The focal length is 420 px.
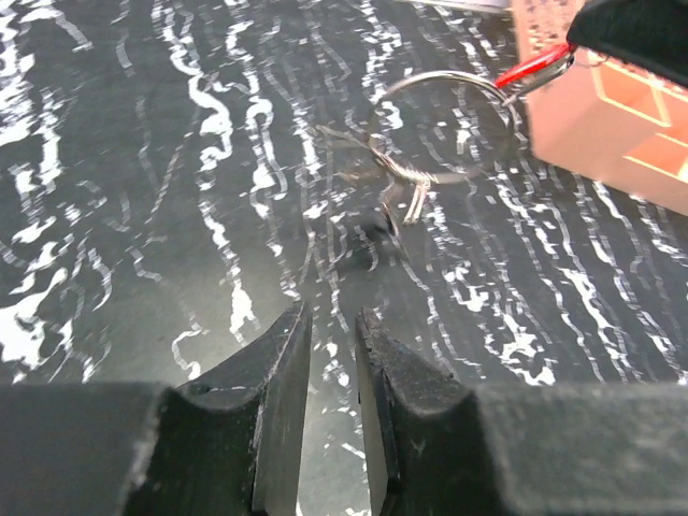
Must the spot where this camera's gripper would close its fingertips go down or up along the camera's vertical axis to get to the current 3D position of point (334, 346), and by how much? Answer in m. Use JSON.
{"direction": "down", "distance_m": 0.040}

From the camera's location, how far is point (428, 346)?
316mm

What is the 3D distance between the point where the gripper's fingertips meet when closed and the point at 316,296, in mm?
155

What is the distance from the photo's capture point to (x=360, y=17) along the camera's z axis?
0.47 metres

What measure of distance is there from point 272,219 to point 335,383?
0.421 feet

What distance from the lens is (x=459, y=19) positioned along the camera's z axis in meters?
0.54

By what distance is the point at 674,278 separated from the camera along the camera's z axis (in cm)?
45.0

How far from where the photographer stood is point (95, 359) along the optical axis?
24.1 cm

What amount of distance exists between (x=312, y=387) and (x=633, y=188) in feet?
1.47

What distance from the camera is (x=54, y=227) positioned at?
0.27 m

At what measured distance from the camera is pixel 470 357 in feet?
1.06

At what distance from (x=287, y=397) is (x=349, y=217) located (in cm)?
25.5

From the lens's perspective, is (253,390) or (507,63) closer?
(253,390)

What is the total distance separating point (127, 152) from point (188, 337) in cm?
14.6

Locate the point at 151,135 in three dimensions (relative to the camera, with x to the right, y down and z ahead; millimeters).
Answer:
(-140, -94, 316)

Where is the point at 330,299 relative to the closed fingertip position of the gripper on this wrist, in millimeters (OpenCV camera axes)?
(-2, 9, 157)

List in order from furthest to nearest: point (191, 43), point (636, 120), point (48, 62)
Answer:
point (636, 120), point (191, 43), point (48, 62)

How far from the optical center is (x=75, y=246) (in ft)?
0.87

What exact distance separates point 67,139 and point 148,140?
0.175 ft

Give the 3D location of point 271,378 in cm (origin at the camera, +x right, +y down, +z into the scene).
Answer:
(-1.2, 2.3, 8.1)

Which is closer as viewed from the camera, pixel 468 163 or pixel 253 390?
pixel 253 390

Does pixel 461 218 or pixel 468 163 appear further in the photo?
pixel 468 163

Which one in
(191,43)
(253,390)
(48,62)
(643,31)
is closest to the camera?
(253,390)

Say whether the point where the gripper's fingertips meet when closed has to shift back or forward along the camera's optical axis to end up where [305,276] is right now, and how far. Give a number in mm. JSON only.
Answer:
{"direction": "forward", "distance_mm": 159}

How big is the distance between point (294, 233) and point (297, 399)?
209 millimetres

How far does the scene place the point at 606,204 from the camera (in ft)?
1.53

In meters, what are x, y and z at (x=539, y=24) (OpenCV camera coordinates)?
(0.254, -0.297, 0.522)
